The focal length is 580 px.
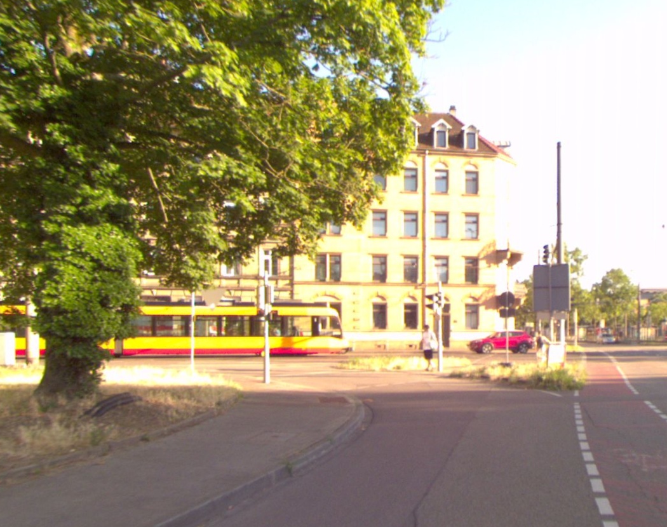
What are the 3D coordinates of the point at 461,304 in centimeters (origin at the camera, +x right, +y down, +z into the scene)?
(1010, 305, 4331)

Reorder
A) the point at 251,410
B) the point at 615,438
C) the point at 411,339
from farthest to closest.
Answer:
1. the point at 411,339
2. the point at 251,410
3. the point at 615,438

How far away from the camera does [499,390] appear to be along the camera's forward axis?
16.0m

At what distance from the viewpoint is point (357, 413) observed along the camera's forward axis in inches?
460

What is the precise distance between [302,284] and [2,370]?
2376 centimetres

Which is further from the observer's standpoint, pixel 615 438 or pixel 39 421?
pixel 39 421

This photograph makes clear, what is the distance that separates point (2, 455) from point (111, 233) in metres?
3.98

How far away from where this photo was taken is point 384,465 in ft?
24.1

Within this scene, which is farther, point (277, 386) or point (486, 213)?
point (486, 213)

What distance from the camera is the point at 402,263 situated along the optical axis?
43.8m

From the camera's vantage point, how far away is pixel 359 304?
4341cm

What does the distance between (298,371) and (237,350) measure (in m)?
11.2

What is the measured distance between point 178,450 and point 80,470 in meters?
1.39

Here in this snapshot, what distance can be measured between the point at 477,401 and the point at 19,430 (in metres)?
9.37

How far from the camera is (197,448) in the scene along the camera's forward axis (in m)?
8.25

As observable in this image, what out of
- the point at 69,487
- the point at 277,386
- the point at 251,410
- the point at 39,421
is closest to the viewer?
the point at 69,487

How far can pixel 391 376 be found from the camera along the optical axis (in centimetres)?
2100

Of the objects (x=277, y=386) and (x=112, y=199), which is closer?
(x=112, y=199)

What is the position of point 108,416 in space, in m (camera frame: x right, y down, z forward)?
(-3.21, 2.31, 9.27)

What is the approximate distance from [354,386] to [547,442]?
1019 centimetres

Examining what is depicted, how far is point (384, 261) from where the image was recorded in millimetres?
44038

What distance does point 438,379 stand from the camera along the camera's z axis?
1958 centimetres

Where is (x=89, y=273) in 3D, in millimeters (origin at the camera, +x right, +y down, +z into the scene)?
(-3454, 208, 9589)
